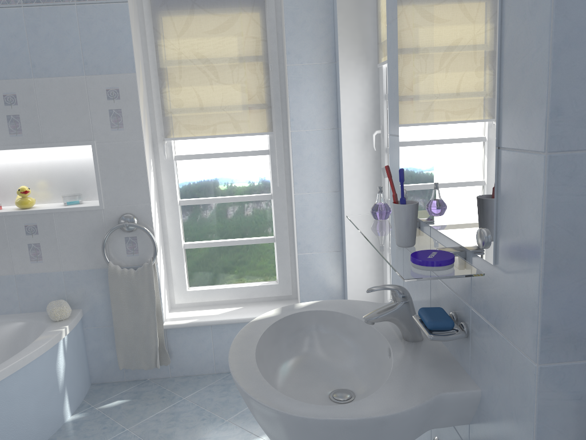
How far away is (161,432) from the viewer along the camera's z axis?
2369 mm

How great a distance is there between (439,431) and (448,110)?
2.67ft

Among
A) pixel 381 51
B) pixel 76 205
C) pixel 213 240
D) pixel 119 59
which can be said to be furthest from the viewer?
pixel 213 240

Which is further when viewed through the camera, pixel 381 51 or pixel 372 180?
pixel 372 180

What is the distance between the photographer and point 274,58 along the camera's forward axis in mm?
2761

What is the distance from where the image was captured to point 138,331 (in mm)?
2742

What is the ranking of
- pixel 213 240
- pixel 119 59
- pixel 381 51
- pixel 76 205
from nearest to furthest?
1. pixel 381 51
2. pixel 119 59
3. pixel 76 205
4. pixel 213 240

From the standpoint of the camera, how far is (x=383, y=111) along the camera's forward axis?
2.46 m

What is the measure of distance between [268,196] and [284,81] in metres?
0.65

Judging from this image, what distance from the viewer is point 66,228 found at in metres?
2.68

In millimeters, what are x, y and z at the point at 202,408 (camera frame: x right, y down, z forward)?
(-456, 946, 2553)

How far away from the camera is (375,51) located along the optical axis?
98.8 inches

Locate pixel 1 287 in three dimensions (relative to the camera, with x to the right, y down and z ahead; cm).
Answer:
(-156, 36, 272)

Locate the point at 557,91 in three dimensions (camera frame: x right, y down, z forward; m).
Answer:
(0.38, -0.18, 0.72)

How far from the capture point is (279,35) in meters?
2.76

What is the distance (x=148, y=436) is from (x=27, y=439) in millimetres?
517

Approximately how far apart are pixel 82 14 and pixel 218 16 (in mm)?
669

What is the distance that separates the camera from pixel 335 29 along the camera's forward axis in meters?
2.55

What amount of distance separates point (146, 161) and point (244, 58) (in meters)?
0.76

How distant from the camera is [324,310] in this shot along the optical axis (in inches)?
59.5

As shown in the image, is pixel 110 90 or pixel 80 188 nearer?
pixel 110 90

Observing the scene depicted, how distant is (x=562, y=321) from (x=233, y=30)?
7.74 feet

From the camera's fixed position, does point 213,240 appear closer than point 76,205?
No
